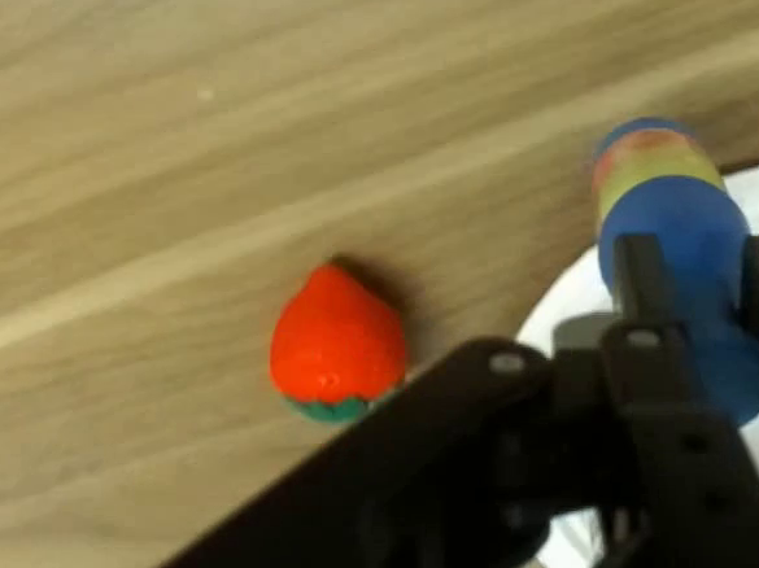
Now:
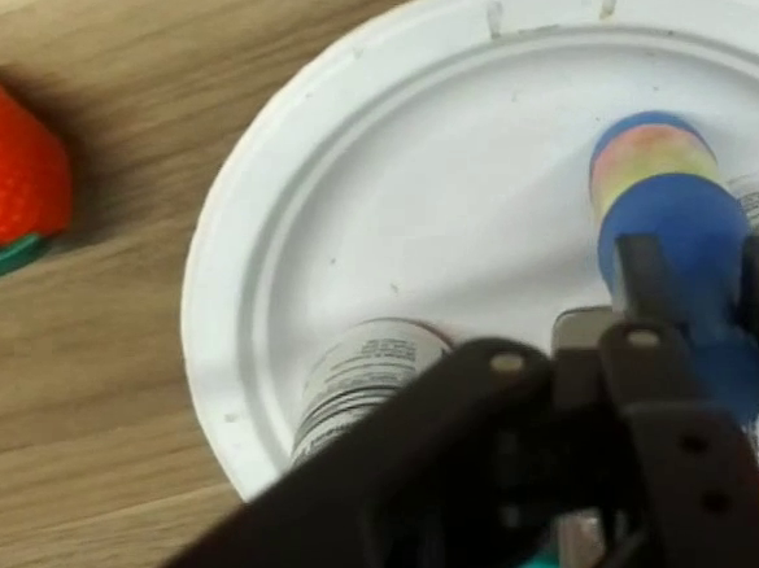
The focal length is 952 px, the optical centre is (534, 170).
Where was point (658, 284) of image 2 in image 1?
on the gripper
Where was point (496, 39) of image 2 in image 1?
hidden
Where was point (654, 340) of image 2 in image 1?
on the gripper
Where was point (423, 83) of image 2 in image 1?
hidden
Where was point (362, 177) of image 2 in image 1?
hidden
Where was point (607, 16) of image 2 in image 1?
out of view
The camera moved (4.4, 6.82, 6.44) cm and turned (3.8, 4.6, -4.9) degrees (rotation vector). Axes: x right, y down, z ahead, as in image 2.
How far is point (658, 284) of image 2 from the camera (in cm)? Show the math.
Match in image 1: it moves with the camera, so can't triangulate
Depth by eye ~ 14.5 cm
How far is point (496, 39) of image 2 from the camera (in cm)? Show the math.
Match in image 1: hidden, so can't triangulate
Depth by eye ~ 22.0 cm
